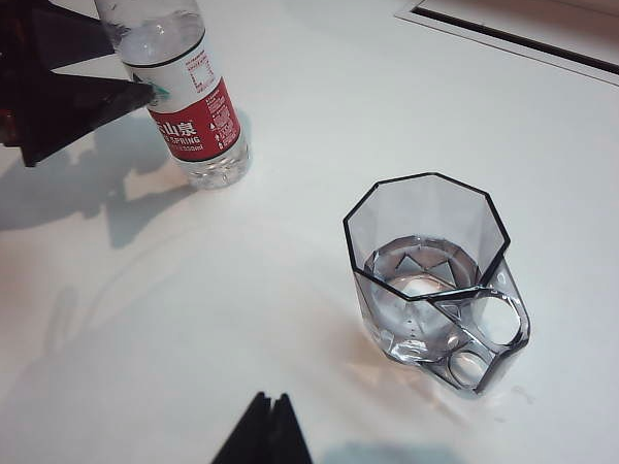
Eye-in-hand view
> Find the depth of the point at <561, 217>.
35 cm
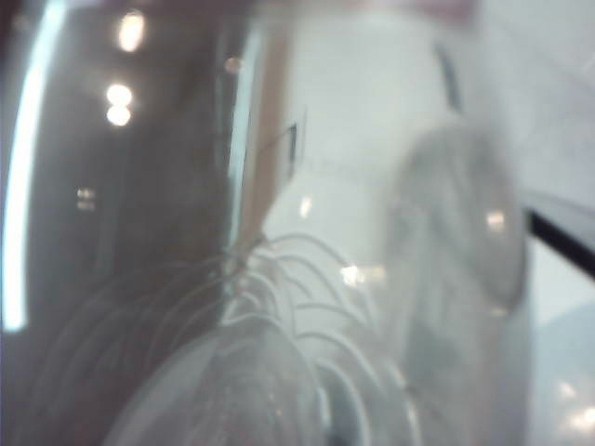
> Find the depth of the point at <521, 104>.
17 cm
